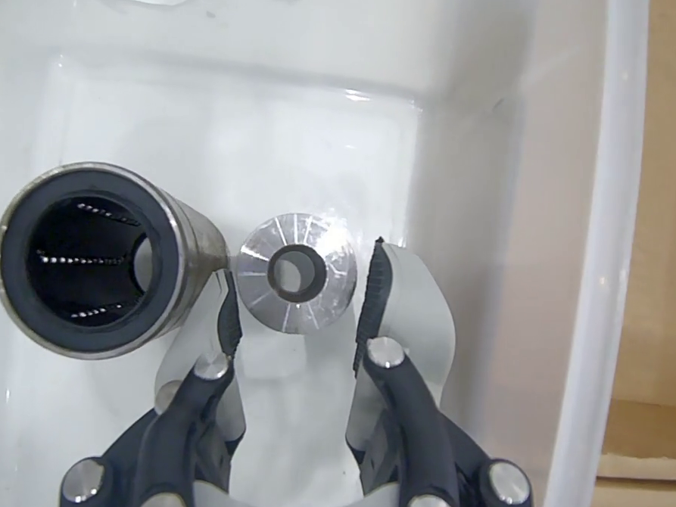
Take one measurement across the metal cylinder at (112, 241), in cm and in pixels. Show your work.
Actual size ≈ 5.0 cm
Opposite edges: (32, 338), (157, 188)
Size in pixels = sqrt((157 - 32)^2 + (338 - 188)^2) = 195 px
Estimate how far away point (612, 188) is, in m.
0.071
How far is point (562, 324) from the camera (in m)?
0.075
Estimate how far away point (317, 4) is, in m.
0.117
